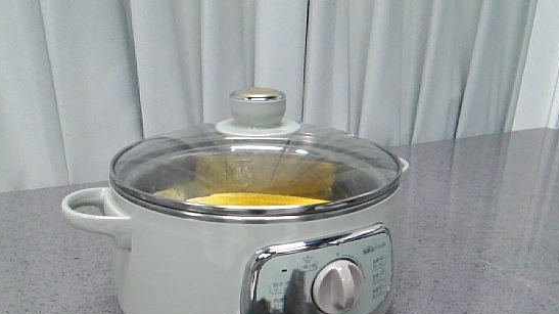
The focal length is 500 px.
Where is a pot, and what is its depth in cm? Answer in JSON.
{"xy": [222, 234], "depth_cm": 32.1}
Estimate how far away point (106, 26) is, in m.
0.710
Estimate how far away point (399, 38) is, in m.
0.928
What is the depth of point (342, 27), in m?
0.872
